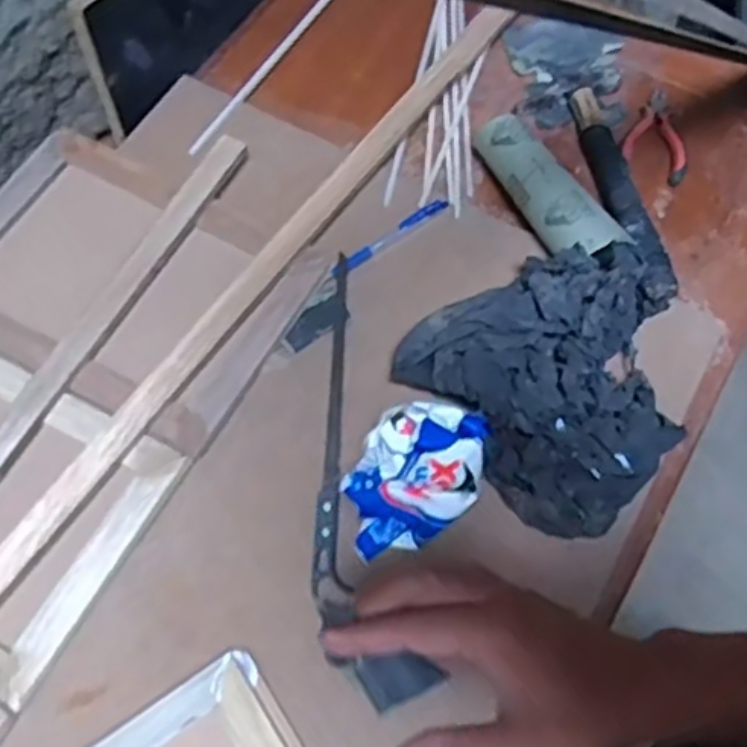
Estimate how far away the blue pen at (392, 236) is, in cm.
77.7
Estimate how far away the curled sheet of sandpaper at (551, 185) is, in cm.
78.0
